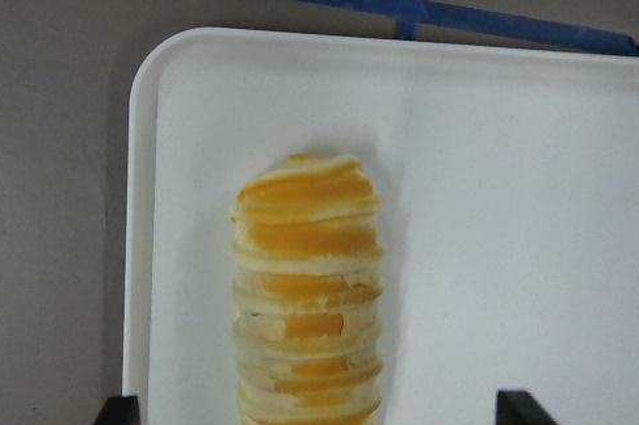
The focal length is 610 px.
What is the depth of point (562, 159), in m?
0.287
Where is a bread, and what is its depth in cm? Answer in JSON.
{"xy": [309, 251], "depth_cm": 24.8}
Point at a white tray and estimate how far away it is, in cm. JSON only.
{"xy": [526, 169], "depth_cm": 28.7}
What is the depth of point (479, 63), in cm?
27.5
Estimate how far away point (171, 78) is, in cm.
26.7
